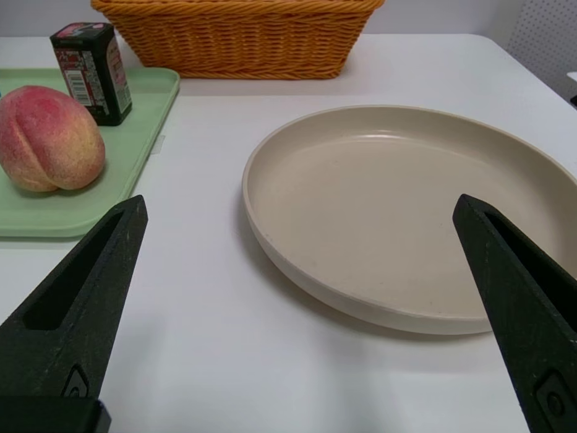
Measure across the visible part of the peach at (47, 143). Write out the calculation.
Physical size ≈ 7.0 cm
Endpoints: (47, 88), (47, 190)
Size in pixels = 190 - 88 = 102 px
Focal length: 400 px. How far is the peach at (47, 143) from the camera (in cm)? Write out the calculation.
Depth = focal length · physical size / size in pixels = 400 · 7.0 / 102 = 27.5 cm
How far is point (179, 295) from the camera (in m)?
0.23
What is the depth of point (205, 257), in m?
0.25
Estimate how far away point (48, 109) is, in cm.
26.2
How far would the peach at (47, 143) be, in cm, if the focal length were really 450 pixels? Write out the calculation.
Depth = focal length · physical size / size in pixels = 450 · 7.0 / 102 = 30.9 cm
